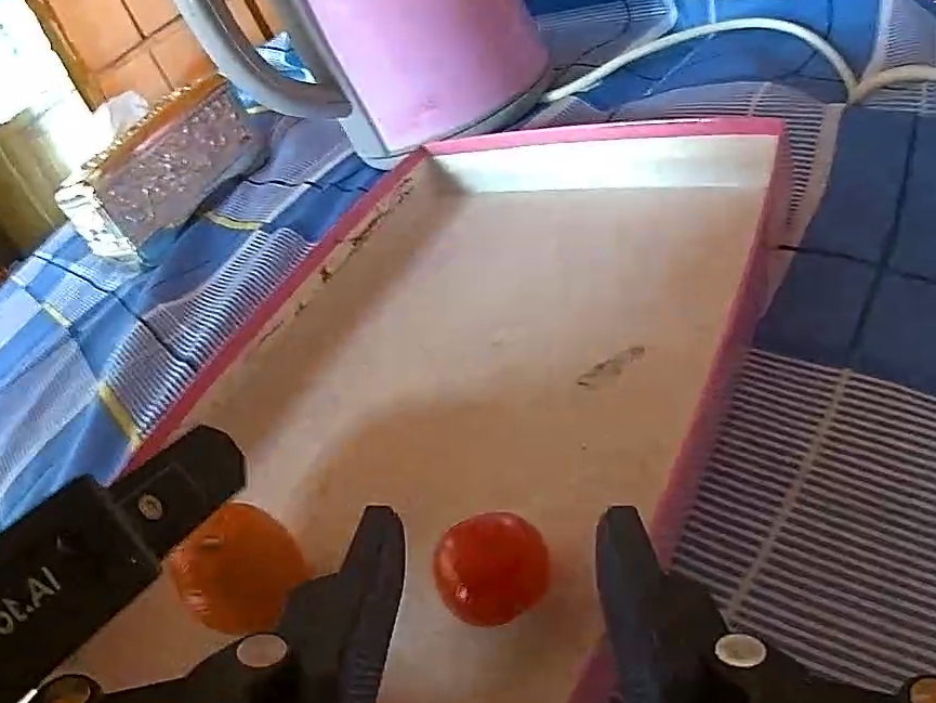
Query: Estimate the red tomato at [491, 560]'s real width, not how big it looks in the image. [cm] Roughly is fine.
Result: About 3 centimetres.
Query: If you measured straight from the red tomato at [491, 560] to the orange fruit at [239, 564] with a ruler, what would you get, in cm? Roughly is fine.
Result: Approximately 7 centimetres.
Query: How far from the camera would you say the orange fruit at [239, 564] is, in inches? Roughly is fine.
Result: 7 inches or so.
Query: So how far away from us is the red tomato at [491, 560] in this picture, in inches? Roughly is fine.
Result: The depth is 6 inches.
